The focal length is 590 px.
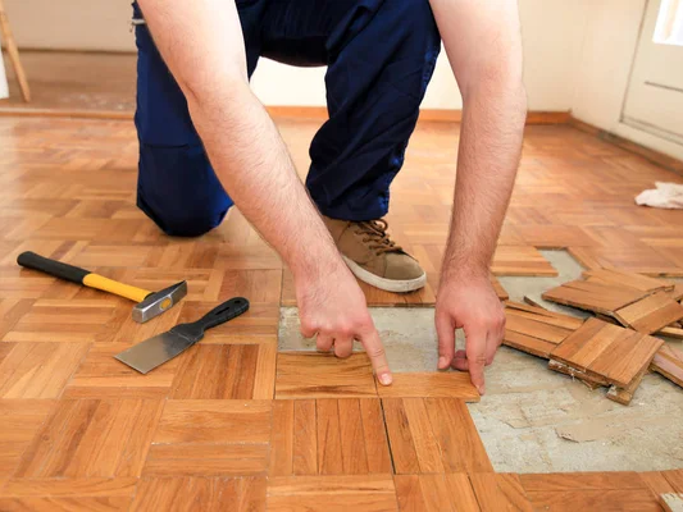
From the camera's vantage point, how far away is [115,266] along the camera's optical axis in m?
1.28

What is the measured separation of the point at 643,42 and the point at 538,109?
0.70 meters

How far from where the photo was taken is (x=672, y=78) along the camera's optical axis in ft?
7.89

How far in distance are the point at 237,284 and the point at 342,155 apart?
346 millimetres

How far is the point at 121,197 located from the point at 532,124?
2.32 meters

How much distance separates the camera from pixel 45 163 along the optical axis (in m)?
2.10

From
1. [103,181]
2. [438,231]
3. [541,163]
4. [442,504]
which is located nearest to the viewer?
[442,504]

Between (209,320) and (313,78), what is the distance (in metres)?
2.36

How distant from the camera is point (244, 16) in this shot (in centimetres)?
126

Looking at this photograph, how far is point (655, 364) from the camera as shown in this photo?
95 centimetres

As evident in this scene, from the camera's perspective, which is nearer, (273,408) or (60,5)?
(273,408)

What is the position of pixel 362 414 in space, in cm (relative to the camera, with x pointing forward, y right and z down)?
(82, 3, 22)

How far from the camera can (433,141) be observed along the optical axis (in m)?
2.72

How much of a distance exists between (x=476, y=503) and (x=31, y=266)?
1000 millimetres

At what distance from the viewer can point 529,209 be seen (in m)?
1.77

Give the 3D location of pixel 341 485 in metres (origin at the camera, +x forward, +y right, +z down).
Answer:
(0.70, 0.00, 0.27)

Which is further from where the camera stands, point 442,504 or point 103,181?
point 103,181

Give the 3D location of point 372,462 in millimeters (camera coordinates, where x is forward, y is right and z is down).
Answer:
(734, 38, 259)

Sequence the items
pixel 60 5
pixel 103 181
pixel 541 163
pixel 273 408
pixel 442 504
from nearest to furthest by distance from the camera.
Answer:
pixel 442 504, pixel 273 408, pixel 103 181, pixel 541 163, pixel 60 5

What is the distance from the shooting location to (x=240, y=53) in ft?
2.60

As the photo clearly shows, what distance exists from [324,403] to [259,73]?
103 inches

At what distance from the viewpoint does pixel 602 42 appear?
2946mm

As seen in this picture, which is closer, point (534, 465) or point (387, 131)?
point (534, 465)
